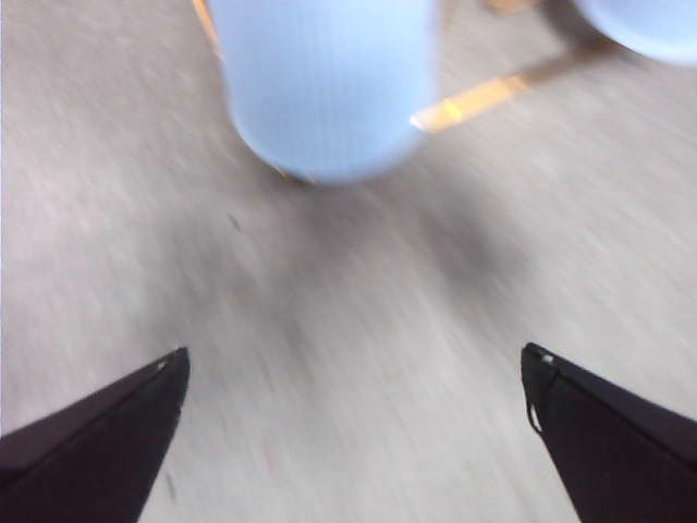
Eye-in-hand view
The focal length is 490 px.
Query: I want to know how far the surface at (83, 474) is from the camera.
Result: 8.8 cm.
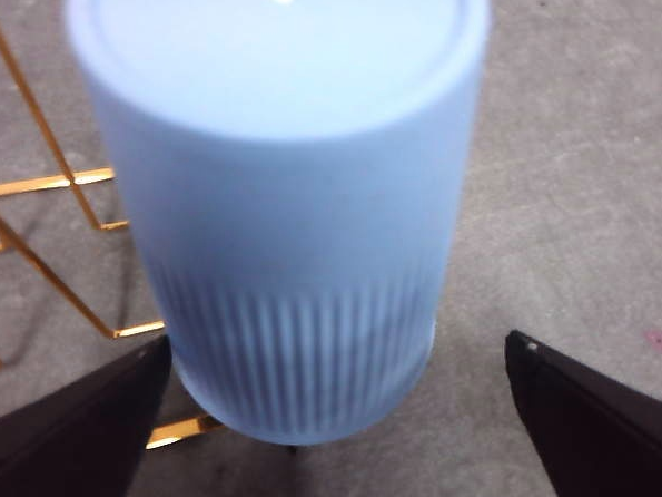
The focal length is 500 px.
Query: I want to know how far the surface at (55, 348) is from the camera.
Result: 19.9 cm.
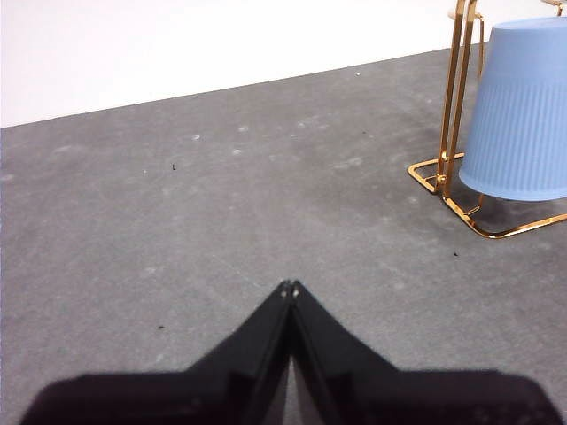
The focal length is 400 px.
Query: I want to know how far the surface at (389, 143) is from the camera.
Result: 47.3 cm.
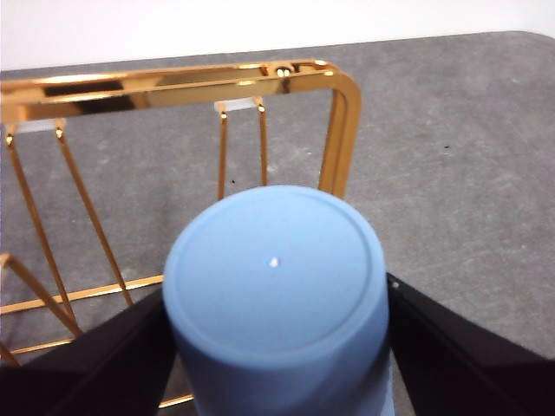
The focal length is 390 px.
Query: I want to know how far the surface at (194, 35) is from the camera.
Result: 54.0 cm.
